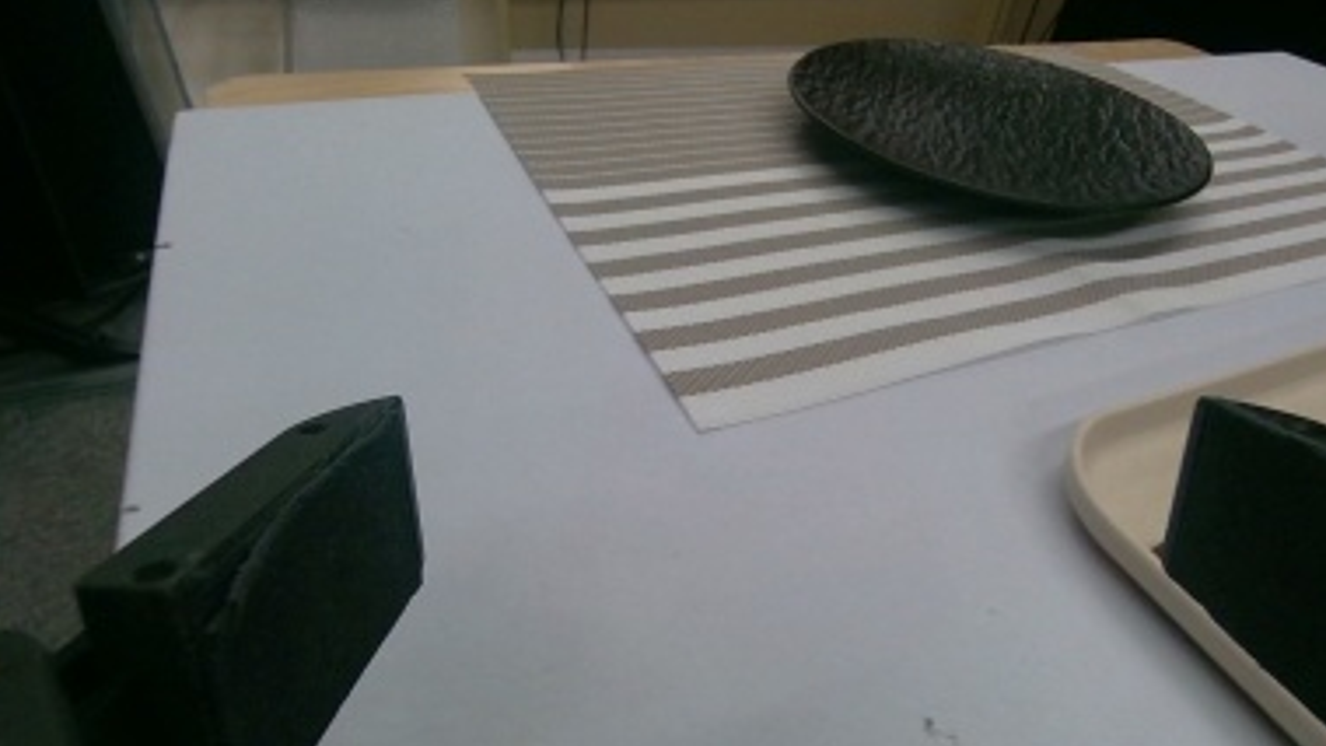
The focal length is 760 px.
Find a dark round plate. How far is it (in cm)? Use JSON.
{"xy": [984, 120], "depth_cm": 40.4}
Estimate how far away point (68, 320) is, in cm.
111.1
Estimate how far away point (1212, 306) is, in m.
0.30
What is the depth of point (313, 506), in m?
0.07
